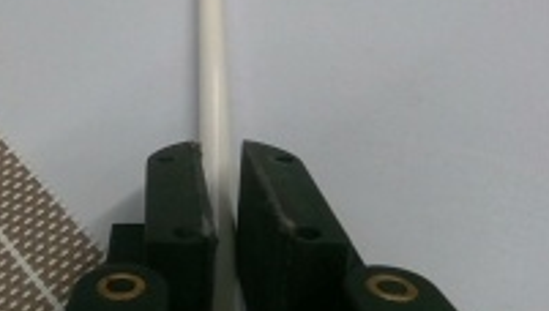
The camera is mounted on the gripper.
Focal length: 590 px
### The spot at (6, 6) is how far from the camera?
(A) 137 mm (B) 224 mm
A

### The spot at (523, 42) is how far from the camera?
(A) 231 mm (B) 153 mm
B

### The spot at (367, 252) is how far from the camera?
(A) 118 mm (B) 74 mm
A

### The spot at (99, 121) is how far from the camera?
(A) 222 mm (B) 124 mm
B

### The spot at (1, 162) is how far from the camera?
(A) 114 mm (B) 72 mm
A

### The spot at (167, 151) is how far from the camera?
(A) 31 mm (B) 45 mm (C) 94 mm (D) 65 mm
C

